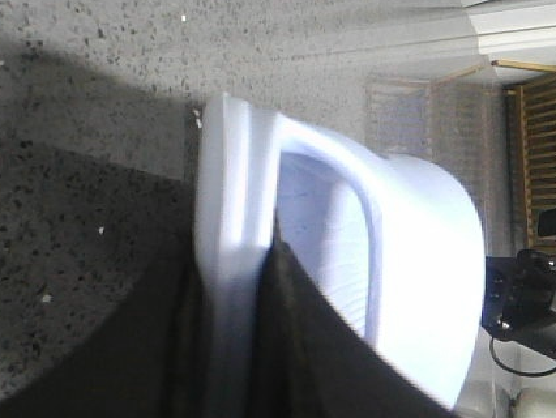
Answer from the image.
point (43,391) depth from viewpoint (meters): 0.067
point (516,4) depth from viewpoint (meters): 0.983
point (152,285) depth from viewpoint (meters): 0.101
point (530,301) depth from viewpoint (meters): 0.502
